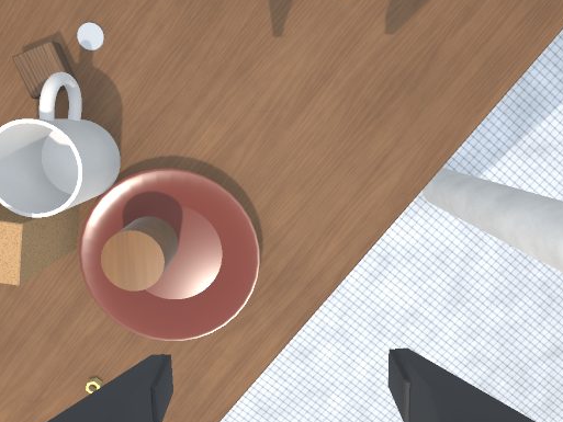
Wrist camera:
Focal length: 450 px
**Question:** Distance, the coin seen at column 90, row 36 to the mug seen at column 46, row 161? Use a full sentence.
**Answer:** Taking depth into account, the coin seen at column 90, row 36 and the mug seen at column 46, row 161 are 11.7cm apart.

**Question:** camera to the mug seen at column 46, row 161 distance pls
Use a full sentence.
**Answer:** Seen from the camera, the mug seen at column 46, row 161 lies at a depth of 40.0cm.

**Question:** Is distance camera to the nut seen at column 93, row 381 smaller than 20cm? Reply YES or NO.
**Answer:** NO.

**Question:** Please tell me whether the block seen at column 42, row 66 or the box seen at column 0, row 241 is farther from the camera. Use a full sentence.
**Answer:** Looking at the block seen at column 42, row 66 and the box seen at column 0, row 241, the one further back is the block.

